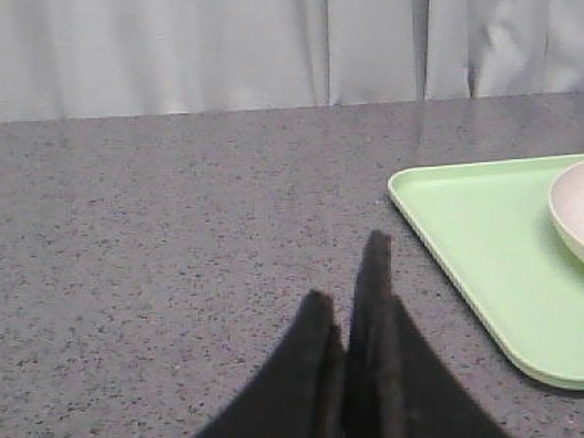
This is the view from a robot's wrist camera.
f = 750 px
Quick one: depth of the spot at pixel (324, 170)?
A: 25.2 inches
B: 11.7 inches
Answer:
A
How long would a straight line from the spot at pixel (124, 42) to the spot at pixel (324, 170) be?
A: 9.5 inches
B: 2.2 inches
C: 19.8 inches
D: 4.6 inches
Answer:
A
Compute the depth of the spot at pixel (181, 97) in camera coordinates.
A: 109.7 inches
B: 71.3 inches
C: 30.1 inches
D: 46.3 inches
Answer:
C
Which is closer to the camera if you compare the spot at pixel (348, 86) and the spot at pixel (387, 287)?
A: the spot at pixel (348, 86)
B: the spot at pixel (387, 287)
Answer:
B
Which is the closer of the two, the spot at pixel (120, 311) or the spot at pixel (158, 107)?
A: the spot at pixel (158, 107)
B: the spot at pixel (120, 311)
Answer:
B
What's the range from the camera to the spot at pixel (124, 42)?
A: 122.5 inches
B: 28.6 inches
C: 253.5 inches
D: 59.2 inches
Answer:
B
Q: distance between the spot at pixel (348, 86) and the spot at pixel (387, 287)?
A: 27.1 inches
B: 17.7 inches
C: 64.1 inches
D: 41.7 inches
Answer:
A
